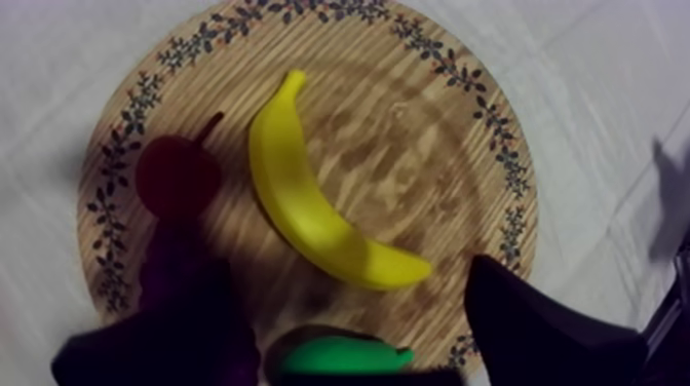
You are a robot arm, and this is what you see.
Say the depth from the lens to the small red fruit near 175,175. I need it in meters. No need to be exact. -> approximately 0.20 metres
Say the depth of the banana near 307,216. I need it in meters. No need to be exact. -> approximately 0.22 metres
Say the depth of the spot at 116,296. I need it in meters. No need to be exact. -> approximately 0.22 metres
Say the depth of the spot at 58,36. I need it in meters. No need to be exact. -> approximately 0.21 metres
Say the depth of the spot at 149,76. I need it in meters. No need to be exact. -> approximately 0.22 metres
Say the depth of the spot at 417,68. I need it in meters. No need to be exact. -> approximately 0.26 metres
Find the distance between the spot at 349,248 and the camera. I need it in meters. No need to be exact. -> approximately 0.23 metres
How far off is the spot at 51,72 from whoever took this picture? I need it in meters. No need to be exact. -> approximately 0.21 metres
